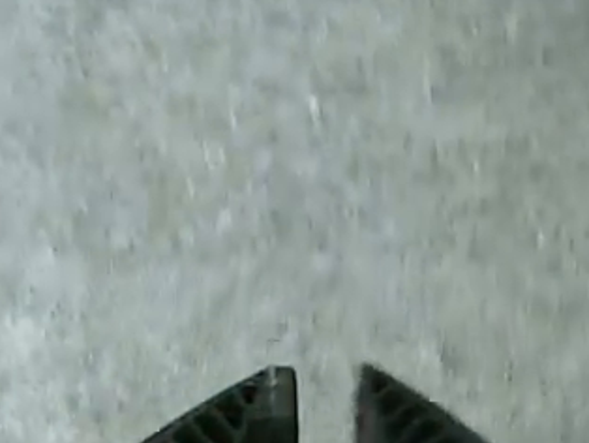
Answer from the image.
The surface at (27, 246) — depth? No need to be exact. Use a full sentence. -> The z-distance from the camera to the surface at (27, 246) is 0.24 m.
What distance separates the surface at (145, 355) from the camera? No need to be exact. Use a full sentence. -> From the look of it, the surface at (145, 355) is 0.24 m from the camera.
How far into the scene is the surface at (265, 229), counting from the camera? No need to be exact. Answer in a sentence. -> The distance between the camera and the surface at (265, 229) comes out to 0.23 m.
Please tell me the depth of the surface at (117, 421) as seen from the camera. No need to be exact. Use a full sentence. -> In this image, the depth of the surface at (117, 421) is roughly 0.24 m.
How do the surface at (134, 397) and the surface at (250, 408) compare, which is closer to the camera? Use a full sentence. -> From the camera's viewpoint, the closer of the surface at (134, 397) and the surface at (250, 408) is the surface at (250, 408).
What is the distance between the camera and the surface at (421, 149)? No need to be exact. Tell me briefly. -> The surface at (421, 149) sits 0.22 m from the camera.
